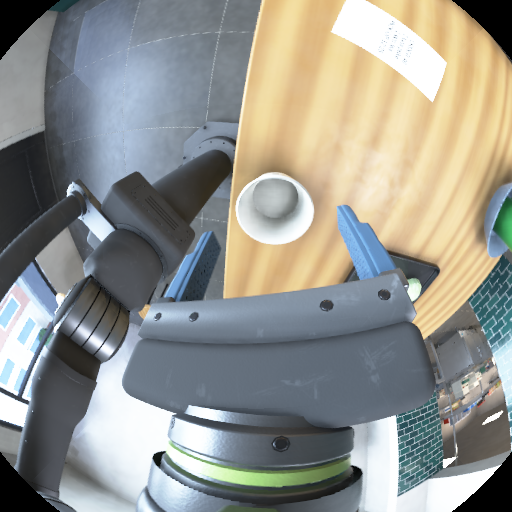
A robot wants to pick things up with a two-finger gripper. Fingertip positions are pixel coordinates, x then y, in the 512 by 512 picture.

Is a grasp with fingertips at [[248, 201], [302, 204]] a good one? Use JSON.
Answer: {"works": false, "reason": "too_narrow"}

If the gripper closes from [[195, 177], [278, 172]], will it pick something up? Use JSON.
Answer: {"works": false, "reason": "finger_hits_object"}

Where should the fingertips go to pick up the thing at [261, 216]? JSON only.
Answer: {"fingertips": [[234, 196], [316, 199]]}

